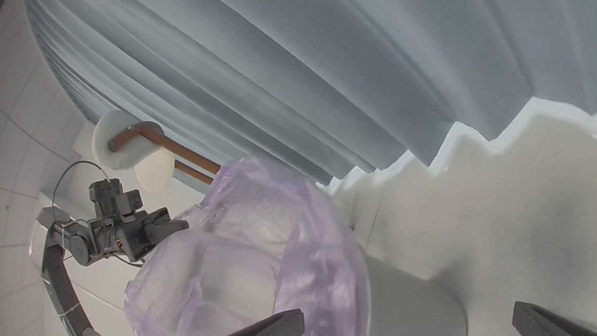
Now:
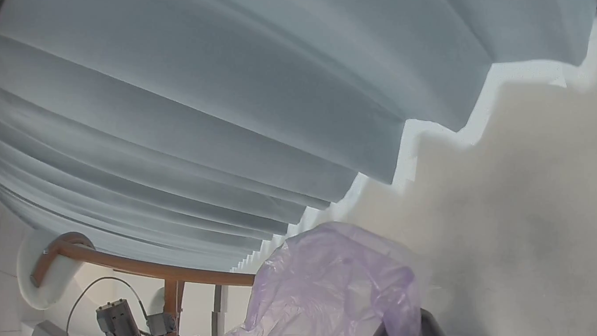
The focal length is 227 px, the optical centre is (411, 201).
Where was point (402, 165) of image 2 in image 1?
[441, 155]
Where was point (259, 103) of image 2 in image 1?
[354, 78]
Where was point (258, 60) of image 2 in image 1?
[360, 47]
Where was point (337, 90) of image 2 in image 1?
[410, 84]
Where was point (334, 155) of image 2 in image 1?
[394, 131]
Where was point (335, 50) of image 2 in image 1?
[417, 57]
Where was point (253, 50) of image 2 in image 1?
[359, 38]
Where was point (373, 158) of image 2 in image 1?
[422, 142]
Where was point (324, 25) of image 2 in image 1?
[415, 42]
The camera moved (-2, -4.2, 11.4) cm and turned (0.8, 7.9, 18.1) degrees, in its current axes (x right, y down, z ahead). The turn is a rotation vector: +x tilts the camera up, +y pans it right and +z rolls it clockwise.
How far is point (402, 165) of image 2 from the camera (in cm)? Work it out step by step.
Match in image 1: (441, 155)
Lens distortion: small
Without the rotation = (441, 155) rotated by (-0.8, -7.9, -18.1) degrees = (395, 156)
Shift in y = 156 - 165 = -9 px, too small to triangulate
Depth ≈ 48.3 cm
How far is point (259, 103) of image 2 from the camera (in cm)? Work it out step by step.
Match in image 1: (354, 78)
Lens distortion: too large to triangulate
Depth ≈ 26.2 cm
